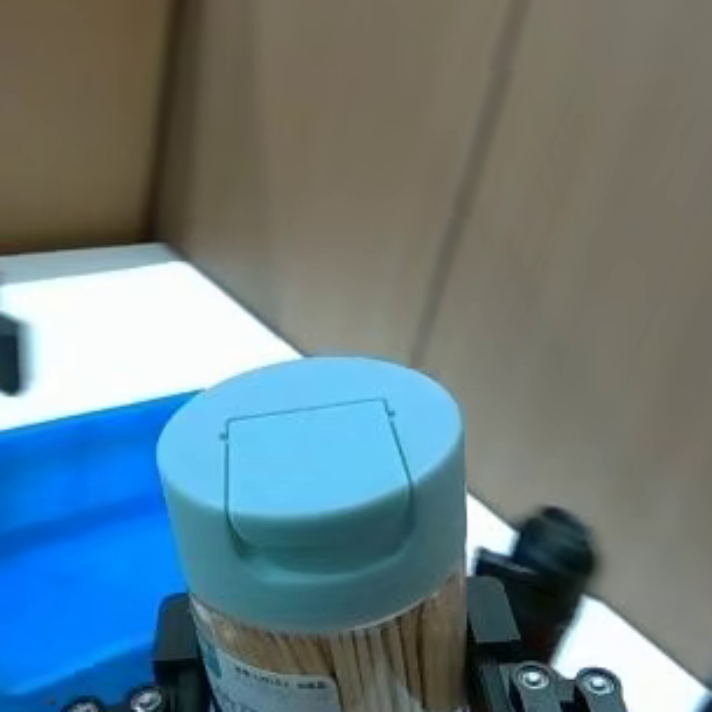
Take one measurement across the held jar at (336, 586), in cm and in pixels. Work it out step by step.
Physical size ≈ 4.0 cm
Edges: (192, 595), (462, 579)
Size in the image = √((462 - 192)² + (595 - 579)²) = 270 px
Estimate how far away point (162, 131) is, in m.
0.930
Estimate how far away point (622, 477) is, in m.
0.588
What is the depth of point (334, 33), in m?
0.728
